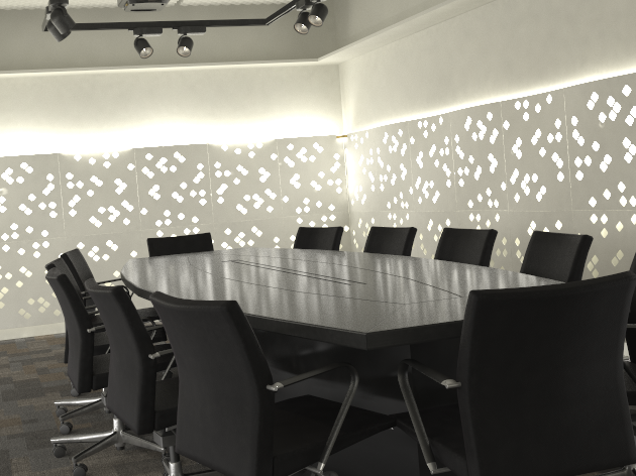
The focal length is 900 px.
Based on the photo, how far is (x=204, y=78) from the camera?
7296mm

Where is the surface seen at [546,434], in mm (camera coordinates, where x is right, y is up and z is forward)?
(503, -434, 2041)

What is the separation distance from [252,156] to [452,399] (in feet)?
16.9

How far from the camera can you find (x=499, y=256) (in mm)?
5572

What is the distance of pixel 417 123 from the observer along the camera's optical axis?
6391 millimetres

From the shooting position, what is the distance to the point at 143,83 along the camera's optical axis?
711 centimetres

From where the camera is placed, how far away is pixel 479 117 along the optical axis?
5.59 m

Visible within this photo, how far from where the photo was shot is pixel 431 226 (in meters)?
6.29

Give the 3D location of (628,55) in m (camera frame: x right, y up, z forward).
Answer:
(1.50, 0.89, 4.46)

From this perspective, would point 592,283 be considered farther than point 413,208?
No

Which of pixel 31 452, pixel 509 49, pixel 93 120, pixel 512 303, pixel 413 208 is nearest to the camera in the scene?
pixel 512 303

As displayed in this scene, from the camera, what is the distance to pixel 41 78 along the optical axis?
6.82m

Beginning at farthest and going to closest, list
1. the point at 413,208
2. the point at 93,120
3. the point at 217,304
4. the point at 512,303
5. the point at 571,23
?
1. the point at 93,120
2. the point at 413,208
3. the point at 571,23
4. the point at 217,304
5. the point at 512,303

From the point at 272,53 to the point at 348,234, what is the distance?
65.3 inches

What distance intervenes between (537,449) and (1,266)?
17.8 ft

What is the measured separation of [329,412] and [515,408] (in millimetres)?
584

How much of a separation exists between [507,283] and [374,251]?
202cm

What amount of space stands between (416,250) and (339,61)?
6.25 ft

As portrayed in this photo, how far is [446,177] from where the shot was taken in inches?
238

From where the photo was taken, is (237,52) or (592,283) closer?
(592,283)

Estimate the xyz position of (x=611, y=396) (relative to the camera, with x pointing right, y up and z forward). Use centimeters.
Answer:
(67, -36, 212)

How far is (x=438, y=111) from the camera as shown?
245 inches

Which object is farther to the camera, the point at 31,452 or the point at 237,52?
the point at 237,52
